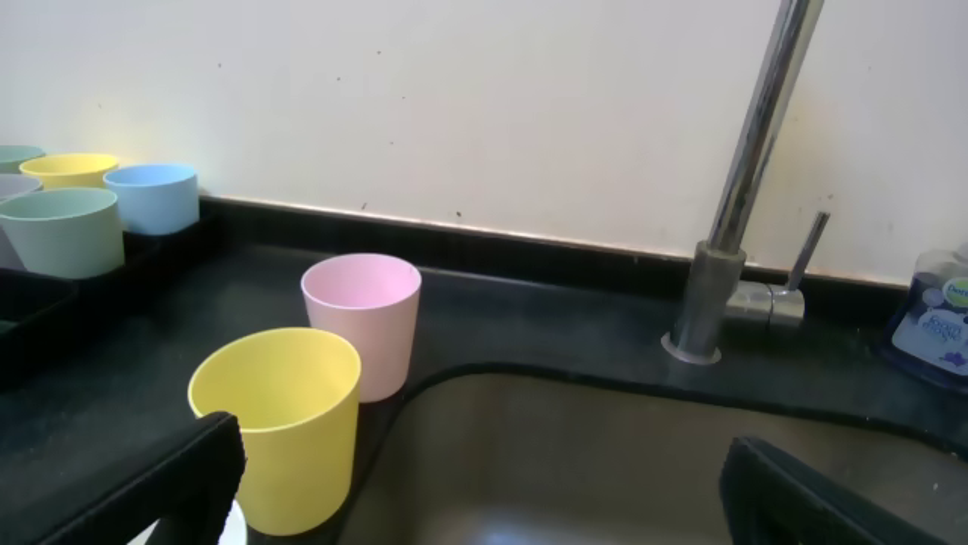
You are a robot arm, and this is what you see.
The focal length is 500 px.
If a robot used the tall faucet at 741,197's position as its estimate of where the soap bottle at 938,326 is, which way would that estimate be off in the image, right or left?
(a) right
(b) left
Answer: (b)
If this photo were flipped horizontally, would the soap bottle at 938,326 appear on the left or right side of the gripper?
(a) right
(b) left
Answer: (b)
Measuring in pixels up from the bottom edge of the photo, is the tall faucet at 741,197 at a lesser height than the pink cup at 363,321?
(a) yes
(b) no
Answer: (b)
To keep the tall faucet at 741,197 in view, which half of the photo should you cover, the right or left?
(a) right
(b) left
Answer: (b)
